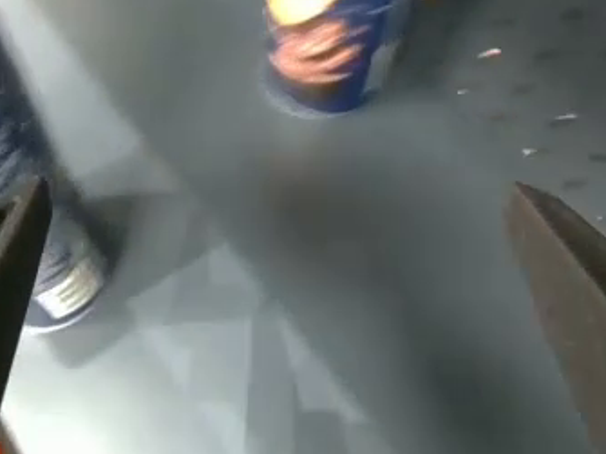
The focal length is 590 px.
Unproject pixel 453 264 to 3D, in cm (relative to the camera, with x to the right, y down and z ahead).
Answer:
(7.7, 2.0, 31.6)

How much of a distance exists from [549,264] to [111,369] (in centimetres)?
22.3

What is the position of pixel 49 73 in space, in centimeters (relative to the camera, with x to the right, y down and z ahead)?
(-15.4, -9.3, 34.2)

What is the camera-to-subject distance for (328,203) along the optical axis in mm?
323

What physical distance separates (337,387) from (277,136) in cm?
14.1

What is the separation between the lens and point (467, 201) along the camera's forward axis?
0.331 meters

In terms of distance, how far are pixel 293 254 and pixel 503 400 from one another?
0.122 metres

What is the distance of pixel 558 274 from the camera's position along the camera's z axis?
0.352 feet

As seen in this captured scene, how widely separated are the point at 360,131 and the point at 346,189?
39 millimetres

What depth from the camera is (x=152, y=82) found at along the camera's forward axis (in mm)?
345

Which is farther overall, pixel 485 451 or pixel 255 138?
pixel 255 138

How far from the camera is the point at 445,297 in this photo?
1.014 feet

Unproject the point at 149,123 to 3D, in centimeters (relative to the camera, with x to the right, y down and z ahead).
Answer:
(-8.9, -6.0, 33.3)

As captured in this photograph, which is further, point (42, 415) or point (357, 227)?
point (357, 227)

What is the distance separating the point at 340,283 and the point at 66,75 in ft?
0.673

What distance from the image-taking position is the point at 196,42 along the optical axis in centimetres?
36.0

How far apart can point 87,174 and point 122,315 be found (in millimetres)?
84

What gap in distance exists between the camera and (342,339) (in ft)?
0.966

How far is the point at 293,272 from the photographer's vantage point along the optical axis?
30.5cm

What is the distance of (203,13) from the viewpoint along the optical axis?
37.0cm

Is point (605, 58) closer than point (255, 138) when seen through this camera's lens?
Yes
